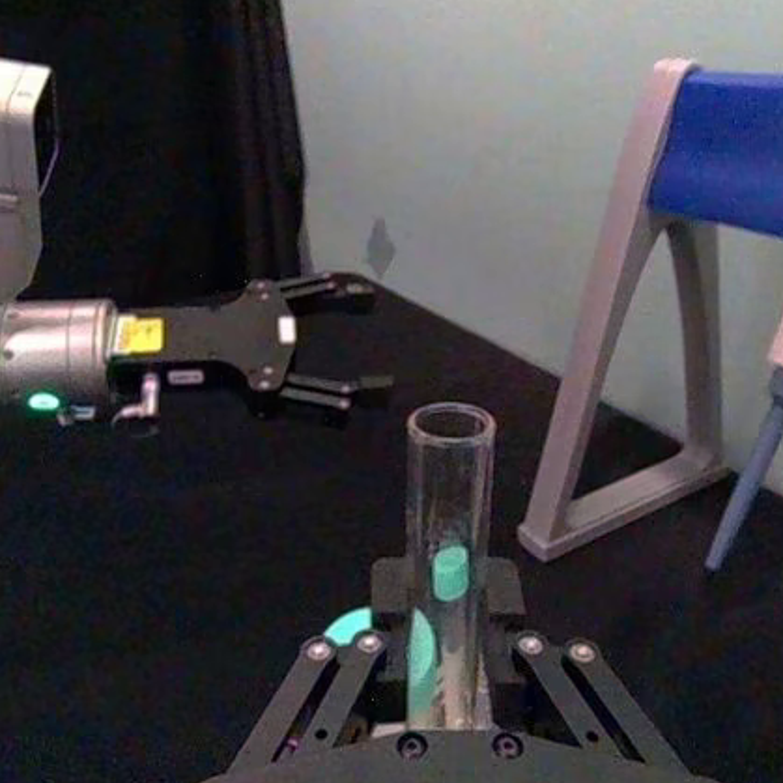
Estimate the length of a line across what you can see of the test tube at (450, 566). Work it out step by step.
Real size ≈ 1.3 cm
Edge pixels: (413, 565), (484, 567)
Apparent size = √((484 − 413)² + (567 − 565)²) = 71 px
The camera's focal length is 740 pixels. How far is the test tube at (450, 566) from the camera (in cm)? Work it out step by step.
Depth = focal length × real size / apparent size = 740 × 1.3 / 71 = 13.5 cm
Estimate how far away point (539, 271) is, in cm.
64.2
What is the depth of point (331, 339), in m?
0.737
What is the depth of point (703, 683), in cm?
34.6
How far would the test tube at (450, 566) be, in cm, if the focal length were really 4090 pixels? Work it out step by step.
Depth = focal length × real size / apparent size = 4090 × 1.3 / 71 = 74.9 cm
